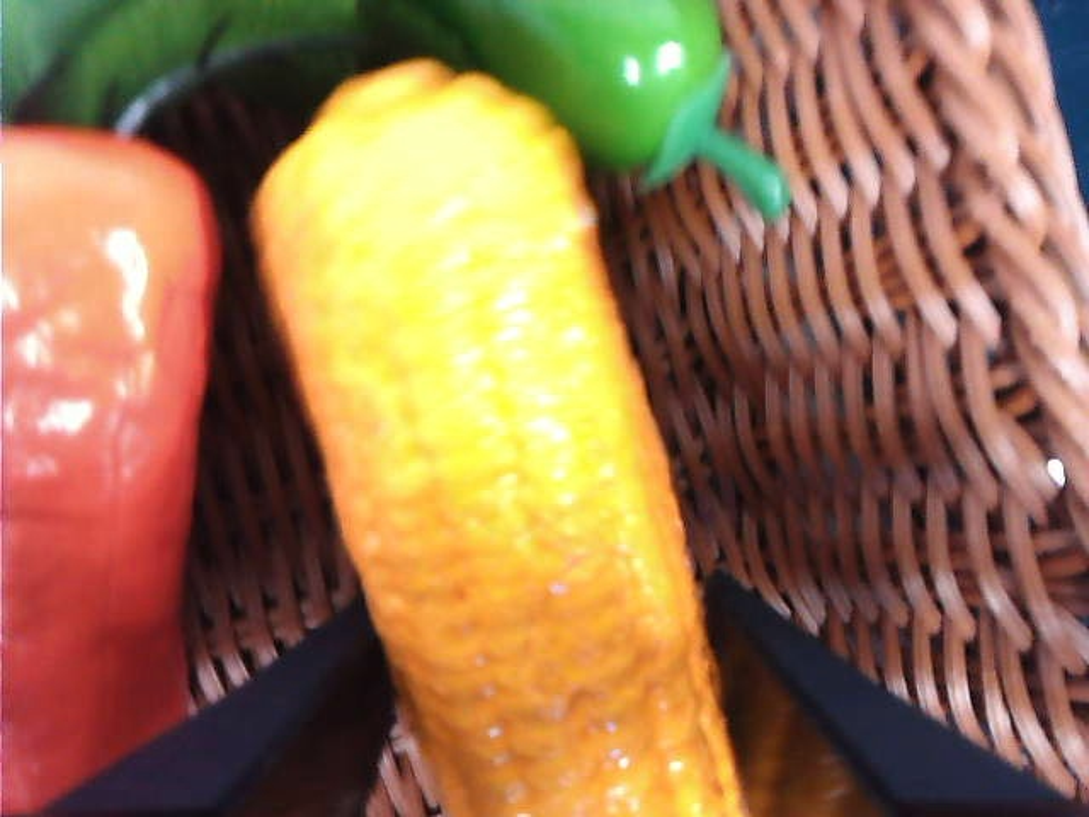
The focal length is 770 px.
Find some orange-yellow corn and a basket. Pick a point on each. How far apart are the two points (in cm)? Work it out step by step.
Orange-yellow corn: pixel (509, 477), depth ≈ 8.7 cm
Basket: pixel (851, 426), depth ≈ 11.9 cm
Gap across the image ≈ 5.1 cm
Depth gap = 11.9 − 8.7 = 3.2 cm
Distance = √(gap across the image² + depth gap²) = √(5.1² + 3.2²) = 6.0 cm
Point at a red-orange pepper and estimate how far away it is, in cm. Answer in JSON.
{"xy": [85, 426], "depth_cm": 9.8}
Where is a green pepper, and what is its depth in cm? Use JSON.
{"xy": [596, 60], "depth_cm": 10.6}
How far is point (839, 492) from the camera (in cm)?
12.3
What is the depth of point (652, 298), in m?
0.140
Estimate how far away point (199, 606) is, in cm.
13.9
